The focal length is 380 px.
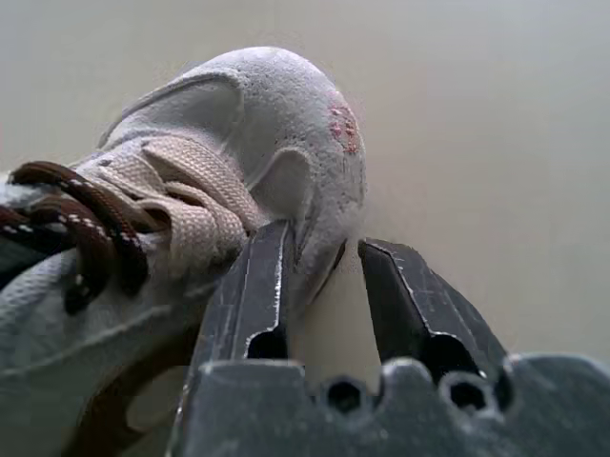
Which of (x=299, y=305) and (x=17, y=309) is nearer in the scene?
(x=17, y=309)

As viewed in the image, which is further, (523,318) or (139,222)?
(523,318)

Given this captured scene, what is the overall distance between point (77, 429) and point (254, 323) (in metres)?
0.05

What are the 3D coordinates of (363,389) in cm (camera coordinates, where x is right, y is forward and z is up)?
(0.9, 5.5, -2.4)

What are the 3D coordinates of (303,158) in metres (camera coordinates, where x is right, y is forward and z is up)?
(0.001, 0.098, 0.018)

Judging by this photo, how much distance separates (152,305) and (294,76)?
7.2 centimetres

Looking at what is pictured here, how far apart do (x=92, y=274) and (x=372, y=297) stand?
0.06 meters

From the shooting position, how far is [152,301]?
3.05 inches

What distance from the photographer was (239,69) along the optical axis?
4.20 inches

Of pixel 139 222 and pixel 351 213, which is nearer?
pixel 139 222

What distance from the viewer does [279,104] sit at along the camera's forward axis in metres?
0.10

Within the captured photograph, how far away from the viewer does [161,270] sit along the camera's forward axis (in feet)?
0.26

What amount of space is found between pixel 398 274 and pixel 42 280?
67mm

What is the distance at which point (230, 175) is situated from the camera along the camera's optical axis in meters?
0.10

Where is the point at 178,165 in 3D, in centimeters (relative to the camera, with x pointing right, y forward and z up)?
(-3.1, 9.4, 1.6)

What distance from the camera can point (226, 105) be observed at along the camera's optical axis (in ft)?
0.35

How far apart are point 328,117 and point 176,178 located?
43 mm

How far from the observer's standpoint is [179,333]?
0.08m

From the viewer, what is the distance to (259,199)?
0.10 m

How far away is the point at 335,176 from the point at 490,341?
0.06m

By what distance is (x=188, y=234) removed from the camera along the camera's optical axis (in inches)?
3.17
